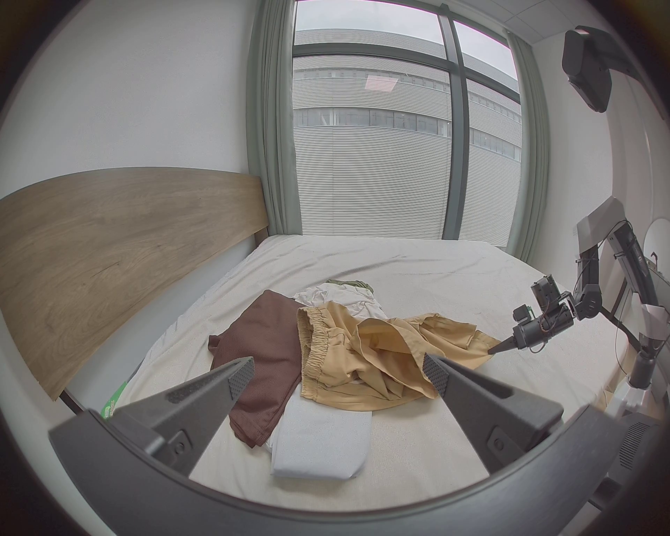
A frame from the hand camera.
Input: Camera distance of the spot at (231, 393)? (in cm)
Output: 6.7 centimeters.
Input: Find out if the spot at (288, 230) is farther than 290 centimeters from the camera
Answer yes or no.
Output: No.
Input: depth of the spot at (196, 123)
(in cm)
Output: 56.0 centimeters.
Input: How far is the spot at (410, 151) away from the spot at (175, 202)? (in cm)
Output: 161.2 centimeters.
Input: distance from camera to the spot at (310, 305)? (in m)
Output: 0.550 meters.
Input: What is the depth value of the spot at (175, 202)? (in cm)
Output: 48.7 centimeters.
